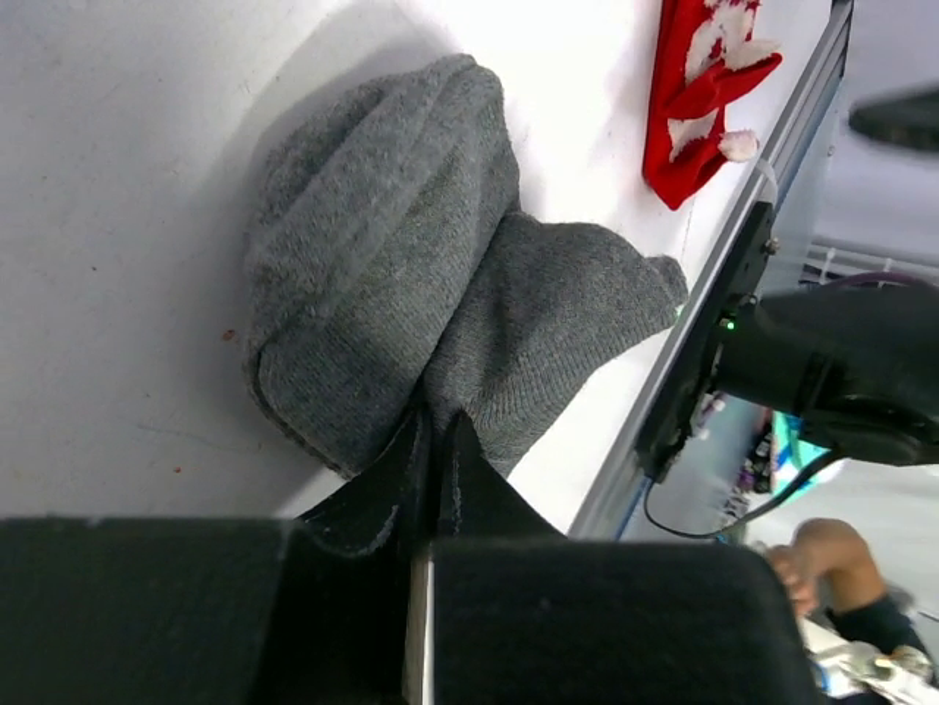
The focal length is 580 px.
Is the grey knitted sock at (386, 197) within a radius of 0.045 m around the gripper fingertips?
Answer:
No.
